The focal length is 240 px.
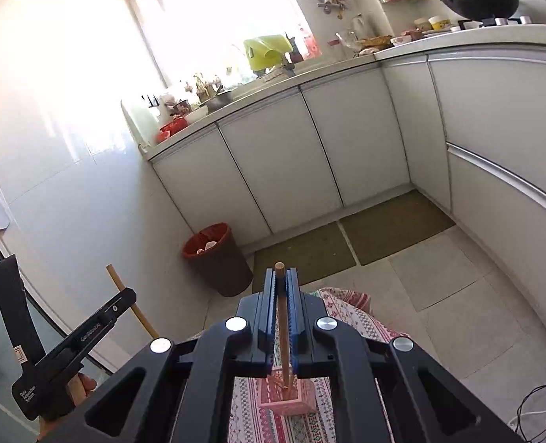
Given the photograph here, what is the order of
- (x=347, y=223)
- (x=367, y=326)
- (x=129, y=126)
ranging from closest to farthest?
(x=367, y=326), (x=129, y=126), (x=347, y=223)

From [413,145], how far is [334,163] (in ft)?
1.291

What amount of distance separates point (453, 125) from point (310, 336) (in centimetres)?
83.9

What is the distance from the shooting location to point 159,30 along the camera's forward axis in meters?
1.233

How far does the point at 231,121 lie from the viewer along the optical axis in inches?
39.78

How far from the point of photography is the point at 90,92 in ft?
2.364

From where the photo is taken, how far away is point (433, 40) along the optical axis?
0.423 meters

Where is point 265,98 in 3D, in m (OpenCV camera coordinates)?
(-0.038, -0.534, 0.959)

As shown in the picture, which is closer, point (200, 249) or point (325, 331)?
point (325, 331)

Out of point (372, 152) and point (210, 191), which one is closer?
point (372, 152)

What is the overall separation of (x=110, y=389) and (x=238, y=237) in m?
1.282

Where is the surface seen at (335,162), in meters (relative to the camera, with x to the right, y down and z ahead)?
(0.295, -0.279, 1.109)

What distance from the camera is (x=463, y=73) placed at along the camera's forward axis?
40.9 centimetres

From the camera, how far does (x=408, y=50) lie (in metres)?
0.571

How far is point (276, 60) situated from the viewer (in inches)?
46.45

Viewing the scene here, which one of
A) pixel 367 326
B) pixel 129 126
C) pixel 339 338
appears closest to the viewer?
pixel 339 338

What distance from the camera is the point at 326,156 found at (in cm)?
109.4

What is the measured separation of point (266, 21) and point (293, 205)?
1.261m

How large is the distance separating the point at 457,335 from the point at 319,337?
764 millimetres

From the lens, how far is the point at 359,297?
0.616m

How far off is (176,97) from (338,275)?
1.497m

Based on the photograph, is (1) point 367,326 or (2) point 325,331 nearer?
(2) point 325,331

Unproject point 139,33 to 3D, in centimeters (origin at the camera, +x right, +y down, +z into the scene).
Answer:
(-102.8, -141.0, 120.8)
